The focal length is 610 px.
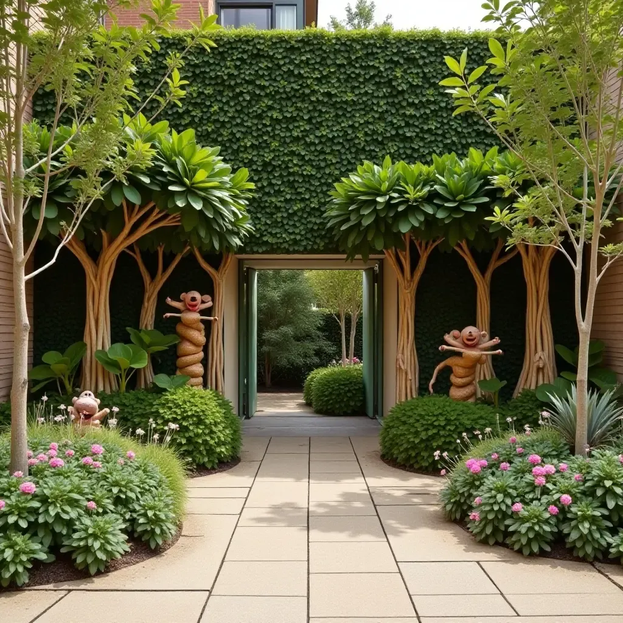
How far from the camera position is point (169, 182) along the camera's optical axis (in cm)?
567

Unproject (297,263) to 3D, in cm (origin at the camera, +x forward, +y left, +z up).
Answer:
(937, 21, 74)

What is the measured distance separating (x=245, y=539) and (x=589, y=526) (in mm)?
2075

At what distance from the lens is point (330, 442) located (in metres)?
7.31

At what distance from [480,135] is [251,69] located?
2890 millimetres

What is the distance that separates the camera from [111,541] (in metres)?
3.30

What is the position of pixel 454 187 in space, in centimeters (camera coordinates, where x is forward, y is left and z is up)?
(596, -141, 122)

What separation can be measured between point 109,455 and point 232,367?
4.28 meters

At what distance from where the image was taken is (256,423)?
882 cm

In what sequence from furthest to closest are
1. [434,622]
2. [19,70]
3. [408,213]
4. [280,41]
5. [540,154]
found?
[280,41], [408,213], [540,154], [19,70], [434,622]

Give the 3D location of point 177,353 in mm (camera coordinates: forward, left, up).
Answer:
(6852, 1509, -478)

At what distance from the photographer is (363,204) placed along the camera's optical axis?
6141mm

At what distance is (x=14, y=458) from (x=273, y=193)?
4466mm

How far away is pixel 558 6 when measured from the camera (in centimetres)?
383

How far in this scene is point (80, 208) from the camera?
13.5 feet

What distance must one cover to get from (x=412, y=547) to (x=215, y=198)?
3.59 metres

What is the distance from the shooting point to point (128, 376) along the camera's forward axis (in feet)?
21.5

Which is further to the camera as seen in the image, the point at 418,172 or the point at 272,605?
the point at 418,172

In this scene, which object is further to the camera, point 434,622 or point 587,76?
point 587,76

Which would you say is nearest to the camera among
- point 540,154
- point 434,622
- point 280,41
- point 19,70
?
point 434,622

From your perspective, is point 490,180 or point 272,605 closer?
point 272,605

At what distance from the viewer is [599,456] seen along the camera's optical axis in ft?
13.0

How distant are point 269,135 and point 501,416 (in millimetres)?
4153
